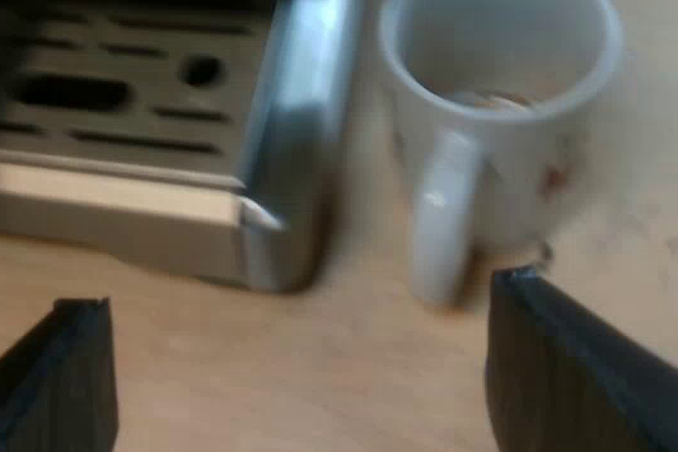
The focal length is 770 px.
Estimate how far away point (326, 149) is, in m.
0.34
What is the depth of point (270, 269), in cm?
32.8
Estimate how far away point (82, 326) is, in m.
0.10
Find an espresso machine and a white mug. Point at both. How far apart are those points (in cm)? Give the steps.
Espresso machine: pixel (111, 32), depth ≈ 36.5 cm
White mug: pixel (501, 38), depth ≈ 33.8 cm
Offset in the image plane ≈ 17.5 cm
Depth offset = 36.5 - 33.8 = 2.7 cm
Distance = √(offset in the image plane² + depth offset²) = √(17.5² + 2.7²) = 17.7 cm
